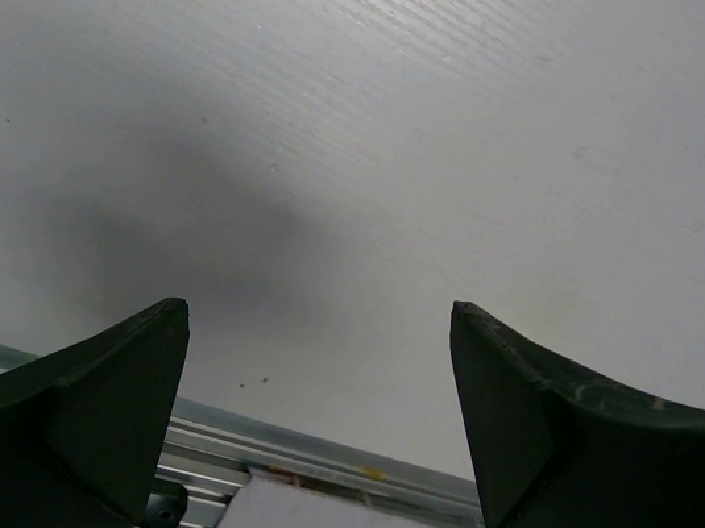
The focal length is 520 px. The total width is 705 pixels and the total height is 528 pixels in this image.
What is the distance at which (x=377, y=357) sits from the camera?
278mm

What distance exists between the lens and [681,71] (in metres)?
0.237

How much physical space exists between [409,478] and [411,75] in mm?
245

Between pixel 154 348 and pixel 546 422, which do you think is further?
pixel 154 348

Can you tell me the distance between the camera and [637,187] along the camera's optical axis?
261 mm

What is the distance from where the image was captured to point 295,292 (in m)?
0.251

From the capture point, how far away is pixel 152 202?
21.8 cm

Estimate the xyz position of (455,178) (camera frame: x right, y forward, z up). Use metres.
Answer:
(0.047, 0.240, 0.040)

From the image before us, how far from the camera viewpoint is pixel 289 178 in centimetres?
22.5

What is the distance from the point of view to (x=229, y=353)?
260 millimetres

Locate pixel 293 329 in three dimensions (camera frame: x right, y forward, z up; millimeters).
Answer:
(-30, 260, -33)

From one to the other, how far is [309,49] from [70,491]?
0.568 feet

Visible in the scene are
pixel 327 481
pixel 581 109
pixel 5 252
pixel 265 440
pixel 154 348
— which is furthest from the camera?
pixel 327 481

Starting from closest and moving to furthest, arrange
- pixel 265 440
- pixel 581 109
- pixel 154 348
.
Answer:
pixel 154 348 < pixel 581 109 < pixel 265 440

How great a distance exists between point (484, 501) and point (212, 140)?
0.542 feet

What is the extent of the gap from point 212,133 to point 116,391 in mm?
135

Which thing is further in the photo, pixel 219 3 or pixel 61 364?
pixel 219 3

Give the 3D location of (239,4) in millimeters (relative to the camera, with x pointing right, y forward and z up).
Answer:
(-43, 190, 98)

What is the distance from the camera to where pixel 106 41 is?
18.7cm

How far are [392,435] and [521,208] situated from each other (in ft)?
0.492

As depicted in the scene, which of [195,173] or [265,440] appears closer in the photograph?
[195,173]

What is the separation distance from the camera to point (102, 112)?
19.8 centimetres

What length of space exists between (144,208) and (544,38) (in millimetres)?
185
